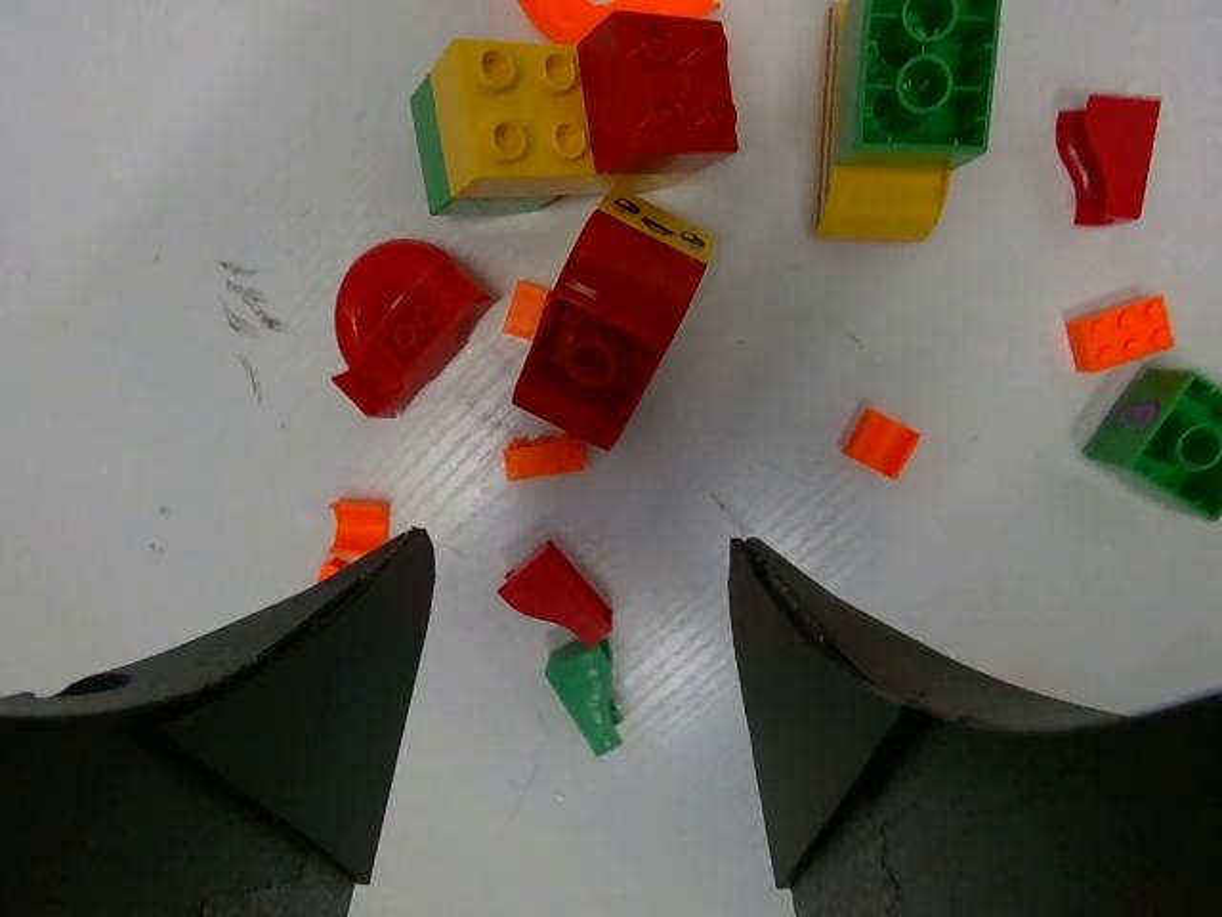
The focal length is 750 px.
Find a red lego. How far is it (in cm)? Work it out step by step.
Pixel: (409, 306)
Edges: (347, 274), (442, 369)
Size in the image = √((442 − 347)² + (369 − 274)²) = 134 px
True size ≈ 3.8 cm
Distance from the camera = focal length × true size / size in the image = 750 × 3.8 / 134 = 21.3 cm
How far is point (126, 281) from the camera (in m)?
0.225
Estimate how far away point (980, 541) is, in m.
0.233
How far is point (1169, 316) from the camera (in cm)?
22.1
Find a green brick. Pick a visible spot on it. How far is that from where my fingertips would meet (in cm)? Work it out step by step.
Where the fingertips would meet: at (578, 552), depth ≈ 14.9 cm
Green brick: at (919, 62), depth ≈ 17.5 cm
Forward = object depth − fingertip depth = 17.5 − 14.9 = 2.6 cm
Right of the fingertips ≈ 8.0 cm
Down from the fingertips ≈ -11.3 cm
Distance = √(forward² + right² + down²) = √(2.6² + 8.0² + (-11.3)²) = 14.1 cm
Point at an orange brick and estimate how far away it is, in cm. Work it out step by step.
Pixel: (1117, 335)
Edges: (1112, 307), (1129, 362)
Size in the image = √((1129 − 1112)² + (362 − 307)²) = 58 px
True size ≈ 1.7 cm
Distance from the camera = focal length × true size / size in the image = 750 × 1.7 / 58 = 22.0 cm
